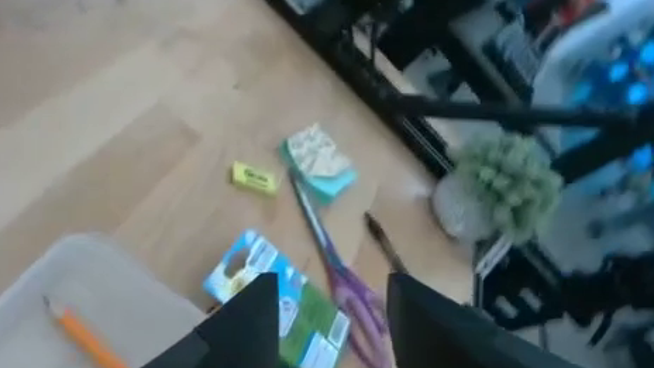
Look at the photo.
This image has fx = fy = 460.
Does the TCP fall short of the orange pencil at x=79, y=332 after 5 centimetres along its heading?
yes
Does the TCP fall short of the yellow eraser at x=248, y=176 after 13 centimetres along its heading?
yes
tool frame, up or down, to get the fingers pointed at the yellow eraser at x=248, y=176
down
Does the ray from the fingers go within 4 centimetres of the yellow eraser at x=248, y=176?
no
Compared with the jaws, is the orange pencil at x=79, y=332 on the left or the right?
left
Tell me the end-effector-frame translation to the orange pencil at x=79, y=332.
13.2 centimetres left, 9.5 centimetres down, 12.4 centimetres forward
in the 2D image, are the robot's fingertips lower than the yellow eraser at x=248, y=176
yes
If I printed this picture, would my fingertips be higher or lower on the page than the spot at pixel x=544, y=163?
lower
